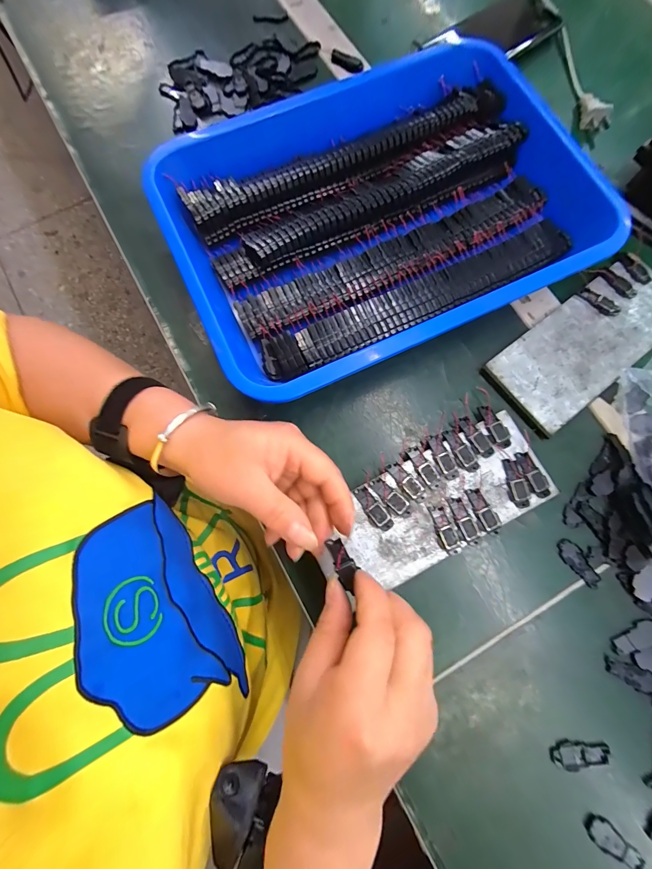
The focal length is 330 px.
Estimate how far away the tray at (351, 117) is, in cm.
30.2
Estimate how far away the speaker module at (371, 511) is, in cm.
25.9
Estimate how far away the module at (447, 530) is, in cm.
25.7
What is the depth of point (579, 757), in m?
0.23
